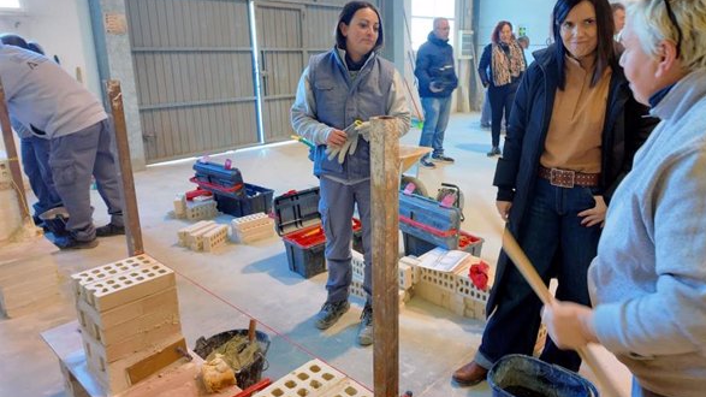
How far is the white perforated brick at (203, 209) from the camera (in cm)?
399.0
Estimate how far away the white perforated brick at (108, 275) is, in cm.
165.5
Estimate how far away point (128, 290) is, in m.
1.53
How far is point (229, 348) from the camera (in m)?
1.91
